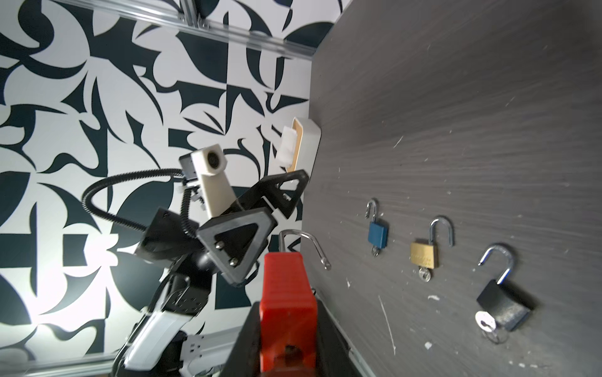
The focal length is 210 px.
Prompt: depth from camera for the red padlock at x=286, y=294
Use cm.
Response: 7.7 cm or so.

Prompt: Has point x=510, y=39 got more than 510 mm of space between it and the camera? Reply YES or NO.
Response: NO.

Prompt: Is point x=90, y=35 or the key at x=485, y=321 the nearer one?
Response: The closer one is the key at x=485, y=321.

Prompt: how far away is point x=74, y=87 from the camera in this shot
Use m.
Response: Estimated at 0.617 m.

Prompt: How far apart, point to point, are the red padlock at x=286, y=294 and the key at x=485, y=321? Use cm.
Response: It's about 26.0 cm.

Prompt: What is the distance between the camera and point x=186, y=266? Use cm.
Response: Roughly 31.5 cm from the viewpoint.

